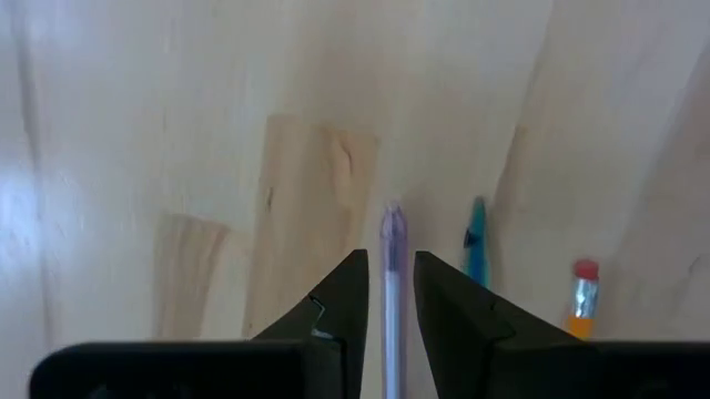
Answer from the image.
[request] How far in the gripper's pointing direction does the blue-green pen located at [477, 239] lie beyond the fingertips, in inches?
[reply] 1.2 inches.
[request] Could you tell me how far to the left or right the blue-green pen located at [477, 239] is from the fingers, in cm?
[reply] Right 3.6 centimeters.
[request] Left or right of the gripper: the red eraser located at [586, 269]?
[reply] Right.
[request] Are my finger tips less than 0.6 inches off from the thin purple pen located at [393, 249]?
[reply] No.
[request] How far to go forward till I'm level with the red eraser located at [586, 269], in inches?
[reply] 0.9 inches.
